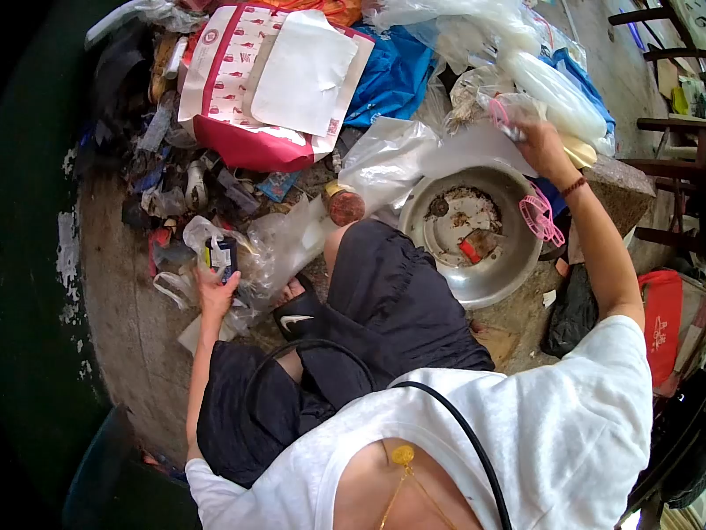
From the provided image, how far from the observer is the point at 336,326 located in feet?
0.999

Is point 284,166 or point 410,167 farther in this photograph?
point 410,167

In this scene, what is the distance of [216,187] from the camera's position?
1.805 ft

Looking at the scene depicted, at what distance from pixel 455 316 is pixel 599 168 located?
0.545 m

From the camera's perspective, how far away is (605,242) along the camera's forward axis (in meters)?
0.220

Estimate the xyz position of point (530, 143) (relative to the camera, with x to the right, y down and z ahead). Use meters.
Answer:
(0.236, -0.167, 0.284)

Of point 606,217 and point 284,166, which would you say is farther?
point 284,166

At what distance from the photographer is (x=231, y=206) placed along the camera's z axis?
573 millimetres

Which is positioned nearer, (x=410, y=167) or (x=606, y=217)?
(x=606, y=217)

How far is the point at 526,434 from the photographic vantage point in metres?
0.135

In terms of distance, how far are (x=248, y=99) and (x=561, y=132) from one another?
656 millimetres

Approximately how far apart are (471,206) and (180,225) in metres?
0.698

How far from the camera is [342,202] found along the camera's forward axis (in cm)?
47.3

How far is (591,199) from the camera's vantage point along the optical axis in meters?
0.239

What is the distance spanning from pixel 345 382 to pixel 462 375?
128mm

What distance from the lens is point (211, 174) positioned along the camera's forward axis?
540mm

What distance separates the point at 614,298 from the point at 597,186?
408 millimetres

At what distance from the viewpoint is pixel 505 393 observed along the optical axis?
18.1cm

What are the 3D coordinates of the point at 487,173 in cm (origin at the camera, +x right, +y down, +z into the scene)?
(26.4, -18.5, 47.4)

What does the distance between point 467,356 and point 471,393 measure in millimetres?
171

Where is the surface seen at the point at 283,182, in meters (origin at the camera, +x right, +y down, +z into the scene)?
(-0.153, -0.177, 0.559)
